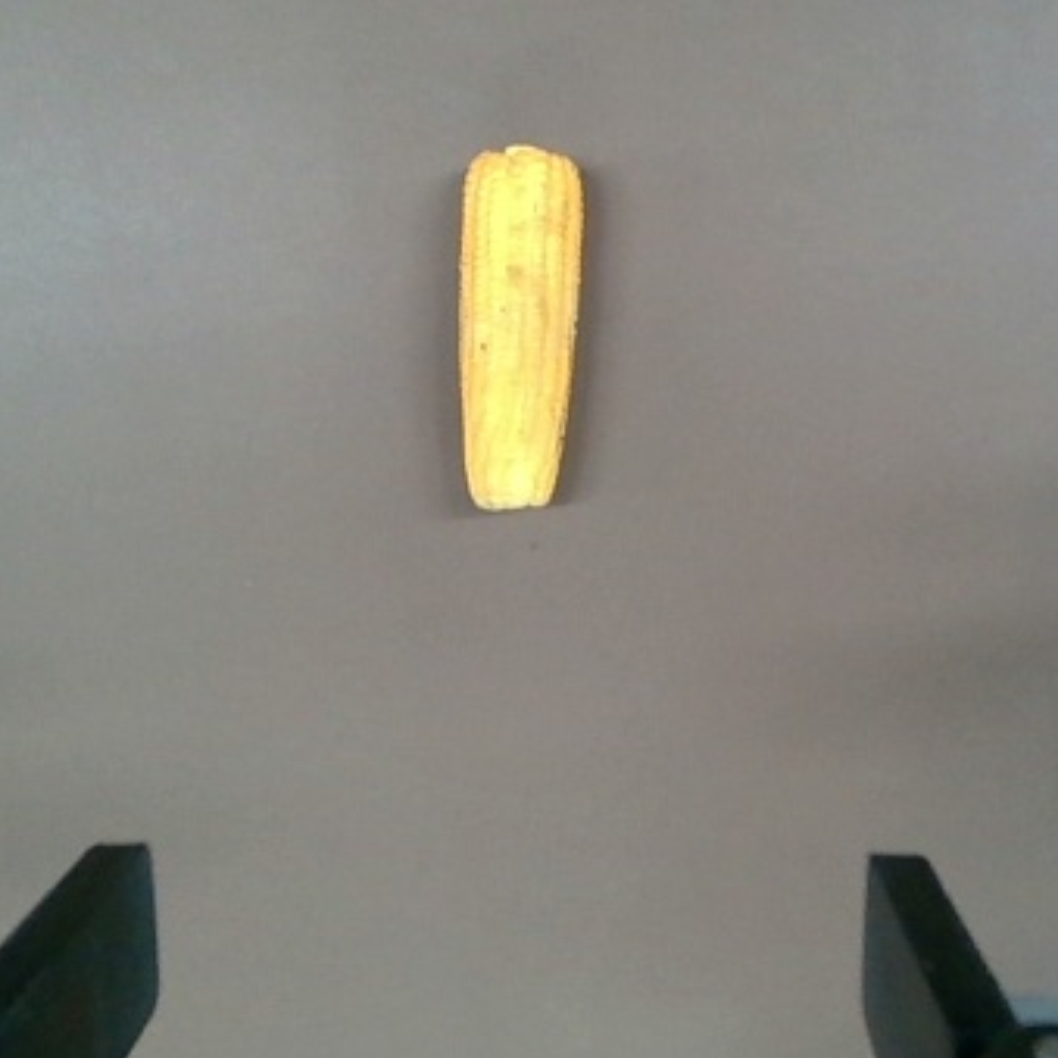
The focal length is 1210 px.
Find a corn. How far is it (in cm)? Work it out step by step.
Pixel: (519, 195)
Edges: (511, 508), (525, 149)
Size in the image = √((525 - 511)² + (508 - 149)²) = 359 px
Actual size ≈ 15.2 cm
Distance = focal length · actual size / size in the image = 1210 · 15.2 / 359 = 51.2 cm
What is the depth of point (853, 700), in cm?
58.0
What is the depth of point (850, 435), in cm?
56.4
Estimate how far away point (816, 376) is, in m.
0.561
